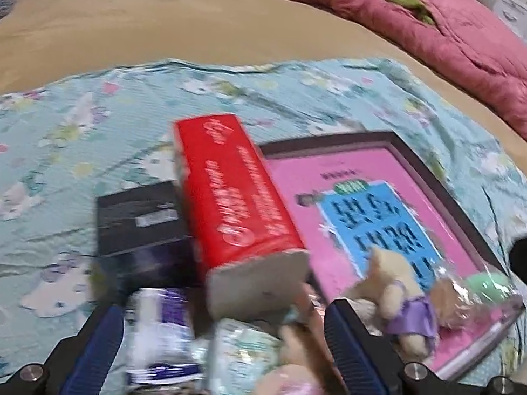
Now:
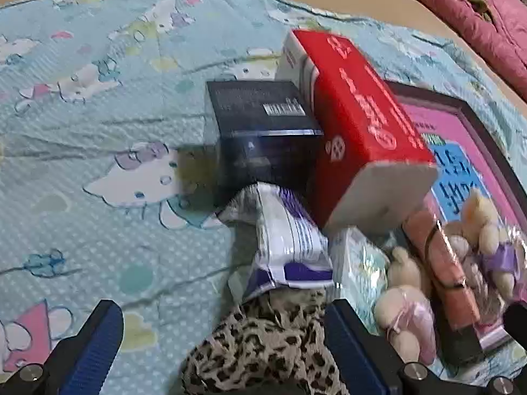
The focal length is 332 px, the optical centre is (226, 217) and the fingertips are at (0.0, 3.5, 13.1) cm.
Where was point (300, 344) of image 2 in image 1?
out of view
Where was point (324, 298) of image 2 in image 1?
[191, 390]
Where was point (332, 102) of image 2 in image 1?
[195, 204]
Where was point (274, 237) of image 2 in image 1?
[141, 344]
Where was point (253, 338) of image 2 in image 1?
out of view
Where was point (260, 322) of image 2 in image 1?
out of view
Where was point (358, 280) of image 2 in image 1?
[232, 368]
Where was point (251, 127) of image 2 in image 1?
[123, 244]
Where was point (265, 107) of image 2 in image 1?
[140, 219]
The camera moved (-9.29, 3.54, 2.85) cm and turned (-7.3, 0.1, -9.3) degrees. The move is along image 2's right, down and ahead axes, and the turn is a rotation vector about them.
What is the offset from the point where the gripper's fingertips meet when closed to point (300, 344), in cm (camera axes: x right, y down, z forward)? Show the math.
Same point in image 1: out of view, so can't triangulate
Estimated depth ≈ 14.5 cm
Right of the camera ≈ 3.5 cm
Down from the camera ≈ 5.9 cm
From the fingertips = (right, down, depth) − fingertips = (3.5, 5.9, 14.5) − (0.0, 3.5, 13.1) = (3.5, 2.4, 1.4) cm
Between the fingers? no
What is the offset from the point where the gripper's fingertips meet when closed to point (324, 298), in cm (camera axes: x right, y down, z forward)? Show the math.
Same point in image 1: (191, 390)
Lens distortion: too large to triangulate
Estimated depth ≈ 17.4 cm
Right of the camera ≈ 5.5 cm
Down from the camera ≈ 4.5 cm
From the fingertips = (right, down, depth) − fingertips = (5.5, 4.5, 17.4) − (0.0, 3.5, 13.1) = (5.5, 1.0, 4.3) cm
Between the fingers? no
